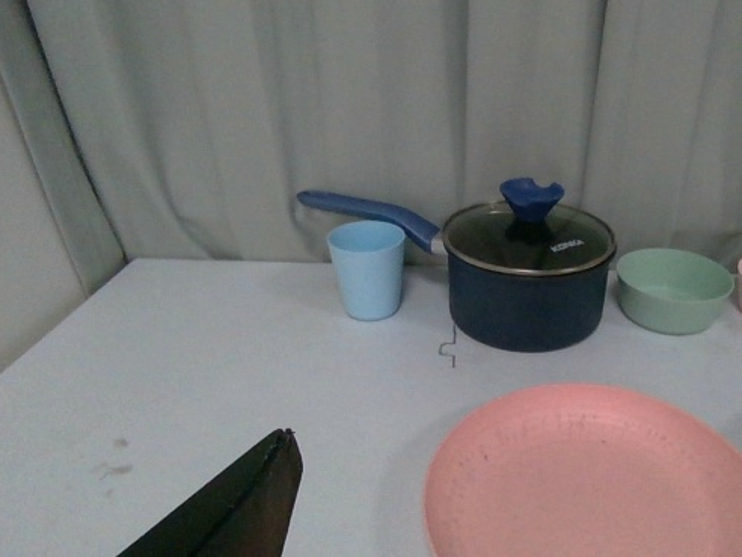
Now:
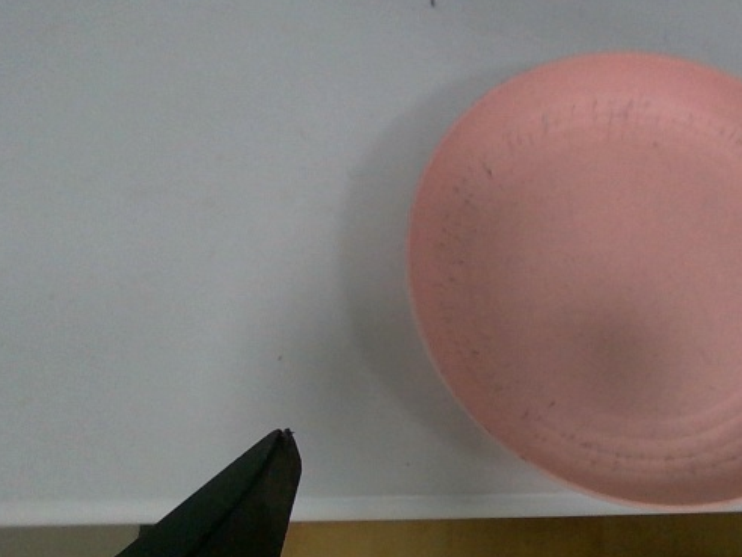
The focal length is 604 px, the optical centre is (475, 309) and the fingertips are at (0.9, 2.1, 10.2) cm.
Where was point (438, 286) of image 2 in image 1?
[445, 524]
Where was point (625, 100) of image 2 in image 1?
[579, 414]
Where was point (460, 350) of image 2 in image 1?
out of view
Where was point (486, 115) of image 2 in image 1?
[482, 418]
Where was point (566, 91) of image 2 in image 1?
[539, 407]
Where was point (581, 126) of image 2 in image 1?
[550, 430]
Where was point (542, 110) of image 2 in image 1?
[522, 419]
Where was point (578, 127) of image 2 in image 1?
[548, 431]
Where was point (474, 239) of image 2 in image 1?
[473, 497]
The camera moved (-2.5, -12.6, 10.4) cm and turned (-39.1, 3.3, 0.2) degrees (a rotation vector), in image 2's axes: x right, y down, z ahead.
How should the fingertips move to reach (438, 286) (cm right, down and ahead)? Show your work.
Match in image 1: (445, 524)
Lens distortion: small
Corrected for the turn = (445, 524) rotated by (39.1, -3.3, -0.2) degrees = (409, 95)
Disparity in y = 95 - 286 = -191 px
Pixels from centre = 95 - 309 = -214 px
Depth = (focal length * move down - pixels from centre * move ahead) / disparity = (604 * (-12.6) - (-214) * 10.4) / (-191) = (-7610.4 - (-2225.6)) / (-191) = -5384.8 / (-191) = 28.2 cm
Right of the camera = (x - centre x) * depth / focal length = (438 - 475) * 28.2 / 604 = -1.7 cm
Down from the camera = (y - centre y) * depth / focal length = (286 - 309) * 28.2 / 604 = -1.1 cm
Offset = (right, down, depth) - fingertips = (-1.7, -1.1, 28.2) - (0.9, 2.1, 10.2) = (-2.6, -3.2, 18.0) cm
Between the fingers? no
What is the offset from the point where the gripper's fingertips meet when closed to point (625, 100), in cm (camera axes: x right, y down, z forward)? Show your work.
Match in image 1: (579, 414)
Lens distortion: small
Corrected for the turn = (579, 414) rotated by (39.1, -3.3, -0.2) degrees = (553, -29)
Disparity in y = -29 - 100 = -129 px
Pixels from centre = -29 - 309 = -338 px
Depth = (focal length * move down - pixels from centre * move ahead) / disparity = (604 * (-12.6) - (-338) * 10.4) / (-129) = (-7610.4 - (-3515.2)) / (-129) = -4095.2 / (-129) = 31.7 cm
Right of the camera = (x - centre x) * depth / focal length = (625 - 475) * 31.7 / 604 = 7.9 cm
Down from the camera = (y - centre y) * depth / focal length = (100 - 309) * 31.7 / 604 = -11.0 cm
Offset = (right, down, depth) - fingertips = (7.9, -11.0, 31.7) - (0.9, 2.1, 10.2) = (7.0, -13.1, 21.5) cm
Between the fingers? no
